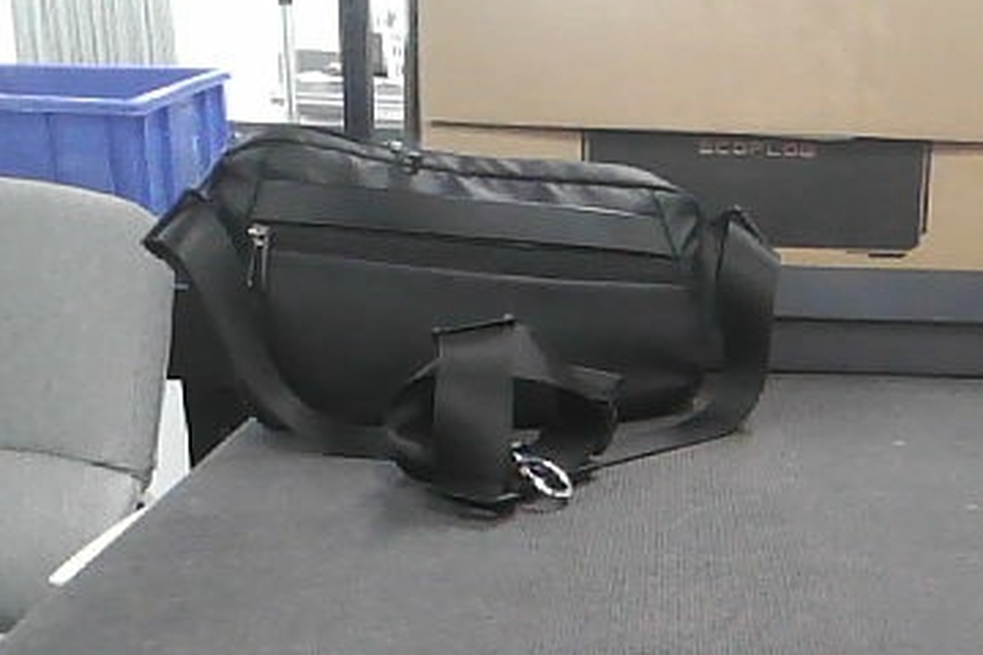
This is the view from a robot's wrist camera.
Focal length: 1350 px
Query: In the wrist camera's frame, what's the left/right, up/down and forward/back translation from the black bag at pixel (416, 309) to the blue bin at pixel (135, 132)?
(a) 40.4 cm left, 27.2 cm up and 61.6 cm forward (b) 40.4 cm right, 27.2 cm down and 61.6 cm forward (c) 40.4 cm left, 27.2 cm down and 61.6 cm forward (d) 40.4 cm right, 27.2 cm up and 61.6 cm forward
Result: a
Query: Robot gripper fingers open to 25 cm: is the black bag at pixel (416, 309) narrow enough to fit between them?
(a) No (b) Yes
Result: a
